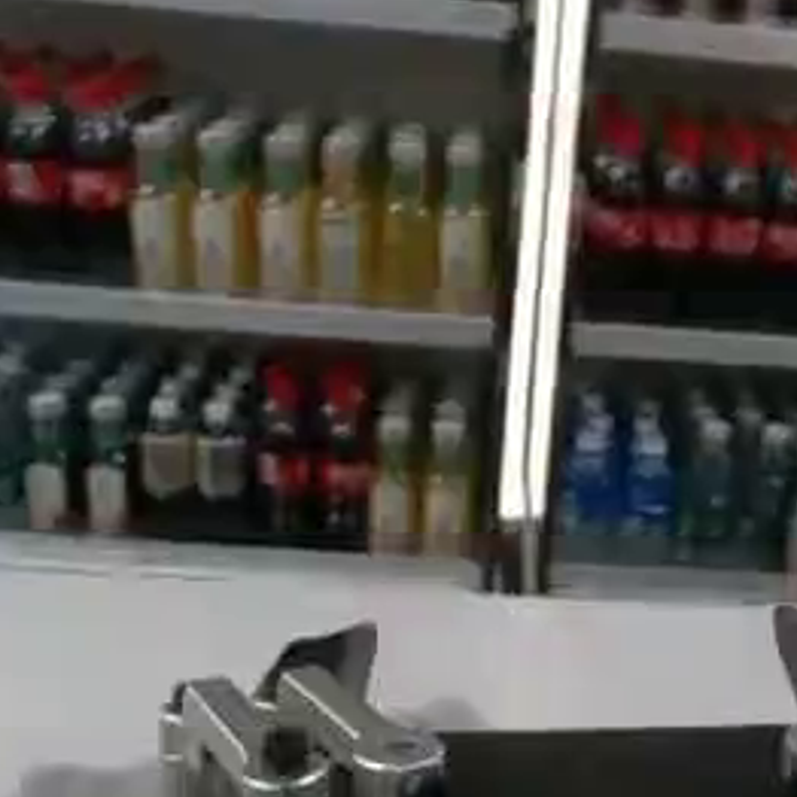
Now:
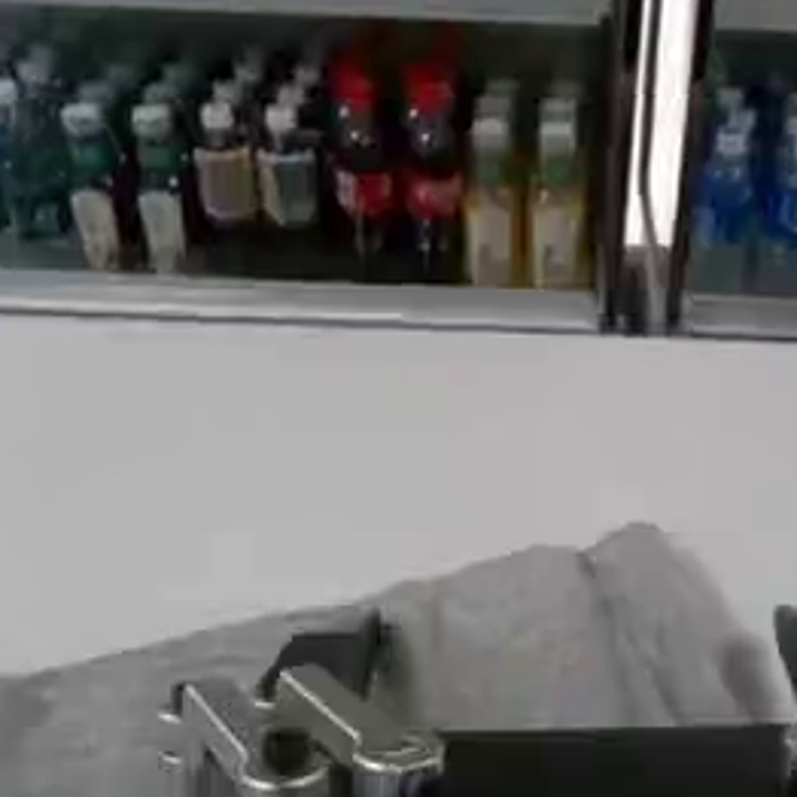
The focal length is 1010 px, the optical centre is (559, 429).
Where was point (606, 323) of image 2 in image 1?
[487, 585]
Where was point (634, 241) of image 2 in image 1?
[511, 517]
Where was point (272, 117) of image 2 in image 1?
[210, 409]
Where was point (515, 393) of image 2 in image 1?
[395, 625]
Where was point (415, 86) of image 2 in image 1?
[332, 389]
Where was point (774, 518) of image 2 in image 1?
[542, 696]
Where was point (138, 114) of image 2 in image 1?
[97, 402]
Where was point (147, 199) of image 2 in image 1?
[95, 472]
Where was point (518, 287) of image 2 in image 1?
[412, 553]
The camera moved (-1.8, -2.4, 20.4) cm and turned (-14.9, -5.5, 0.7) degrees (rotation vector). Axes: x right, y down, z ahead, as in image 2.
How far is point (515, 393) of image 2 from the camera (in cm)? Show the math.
Match in image 1: (395, 625)
Lens distortion: small
With the camera's turn undone = (395, 625) rotated by (14.9, 5.5, -0.7) degrees = (496, 360)
Parallax in y = 360 - 393 = -33 px
Pixels from centre = 360 - 429 = -69 px
Depth = (focal length * move down - pixels from centre * move ahead) / parallax = (1010 * (-2.4) - (-69) * 20.4) / (-33) = (-2424 - (-1407.6)) / (-33) = -1016.4 / (-33) = 30.8 cm
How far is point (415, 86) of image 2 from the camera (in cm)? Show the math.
Match in image 1: (332, 389)
Lens distortion: small
With the camera's turn undone = (332, 389) rotated by (14.9, 5.5, -0.7) degrees = (423, 122)
Parallax in y = 122 - 86 = 36 px
Pixels from centre = 122 - 429 = -307 px
Depth = (focal length * move down - pixels from centre * move ahead) / parallax = (1010 * (-2.4) - (-307) * 20.4) / 36 = (-2424 - (-6262.8)) / 36 = 3838.8 / 36 = 106.6 cm
